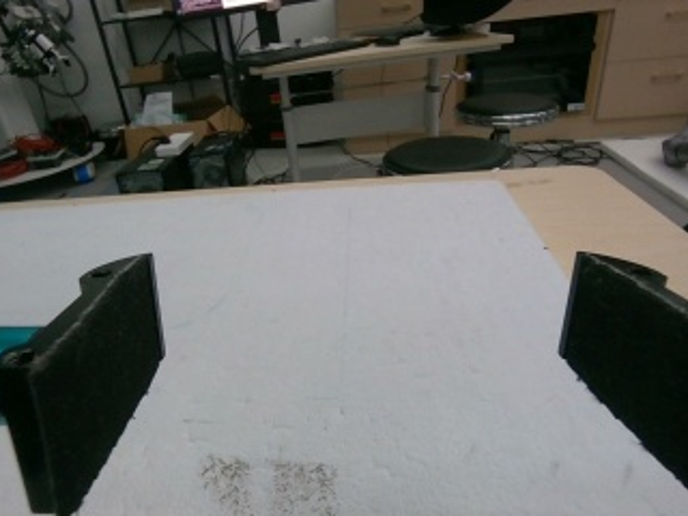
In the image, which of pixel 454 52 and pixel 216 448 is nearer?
pixel 216 448

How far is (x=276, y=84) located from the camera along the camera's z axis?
2733 mm

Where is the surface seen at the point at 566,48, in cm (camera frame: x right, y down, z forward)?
(111.1, -105.3, 241.1)

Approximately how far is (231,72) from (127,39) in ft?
2.642

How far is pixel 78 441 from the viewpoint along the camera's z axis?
6.7cm

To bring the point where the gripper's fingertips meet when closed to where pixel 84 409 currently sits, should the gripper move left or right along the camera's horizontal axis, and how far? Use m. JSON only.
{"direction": "left", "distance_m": 0.040}

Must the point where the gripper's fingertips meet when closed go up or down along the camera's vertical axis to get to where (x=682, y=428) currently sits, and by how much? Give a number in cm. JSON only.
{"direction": "down", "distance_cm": 2.0}

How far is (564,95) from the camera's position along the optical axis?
2508 millimetres

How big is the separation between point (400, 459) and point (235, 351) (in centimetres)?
10.0

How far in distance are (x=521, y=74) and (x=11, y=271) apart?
2.626 m

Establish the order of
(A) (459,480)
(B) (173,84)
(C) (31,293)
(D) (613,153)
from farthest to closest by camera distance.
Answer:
(B) (173,84) > (D) (613,153) > (C) (31,293) > (A) (459,480)

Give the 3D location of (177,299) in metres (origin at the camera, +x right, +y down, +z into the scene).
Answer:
(-0.101, 0.025, 0.277)

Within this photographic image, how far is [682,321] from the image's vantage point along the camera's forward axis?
76 mm

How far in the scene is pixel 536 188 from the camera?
43.1cm

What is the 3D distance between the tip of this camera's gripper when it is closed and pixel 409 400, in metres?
0.103

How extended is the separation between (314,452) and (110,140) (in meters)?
3.246

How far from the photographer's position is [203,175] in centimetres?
170.0

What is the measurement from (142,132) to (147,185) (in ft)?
3.814

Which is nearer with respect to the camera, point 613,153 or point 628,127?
point 613,153

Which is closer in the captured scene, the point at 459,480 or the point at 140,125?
the point at 459,480

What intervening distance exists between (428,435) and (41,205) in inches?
17.42

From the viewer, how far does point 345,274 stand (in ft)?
0.952

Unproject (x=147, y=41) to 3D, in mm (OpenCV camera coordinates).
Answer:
(-1320, -1451, 3030)

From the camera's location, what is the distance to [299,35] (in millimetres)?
2878

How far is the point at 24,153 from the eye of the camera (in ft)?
8.267

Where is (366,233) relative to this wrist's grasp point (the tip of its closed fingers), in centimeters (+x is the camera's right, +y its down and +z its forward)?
(1.5, -2.4, 22.4)

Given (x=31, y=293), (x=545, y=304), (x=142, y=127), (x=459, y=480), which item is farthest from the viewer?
(x=142, y=127)
